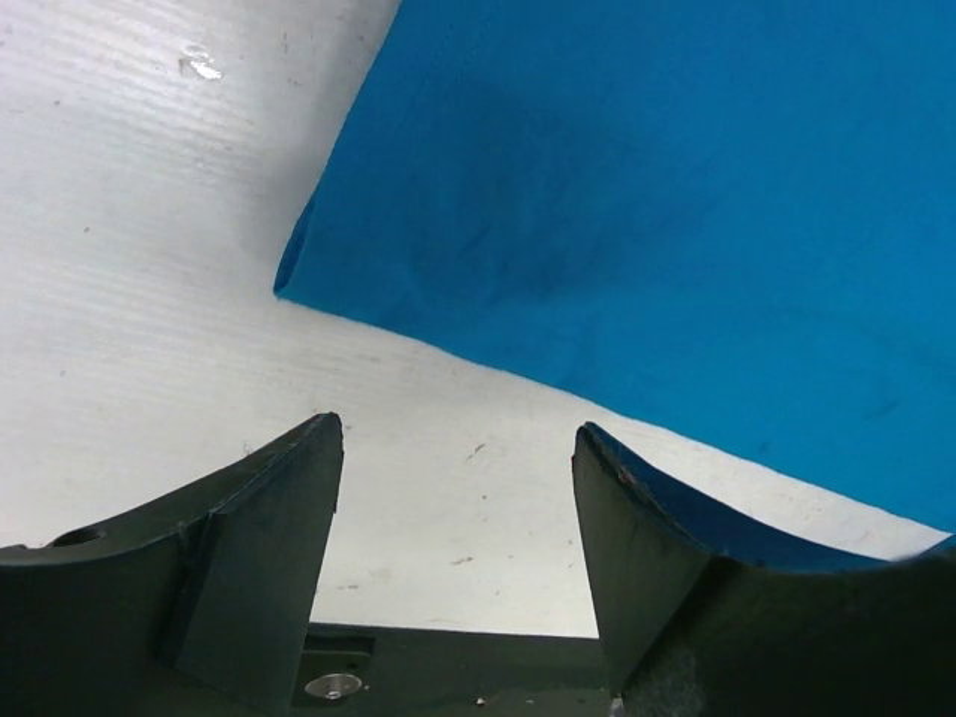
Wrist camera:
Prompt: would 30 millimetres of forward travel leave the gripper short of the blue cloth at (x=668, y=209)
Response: Yes.

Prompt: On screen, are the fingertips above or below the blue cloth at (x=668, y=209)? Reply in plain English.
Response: The fingertips appear below the blue cloth at (x=668, y=209) in the 2D image.

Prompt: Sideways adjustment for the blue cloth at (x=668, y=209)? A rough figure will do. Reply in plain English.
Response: Close to 59 millimetres right.

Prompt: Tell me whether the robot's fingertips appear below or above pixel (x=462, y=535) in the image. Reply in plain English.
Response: The robot's fingertips appear above pixel (x=462, y=535) in the image.

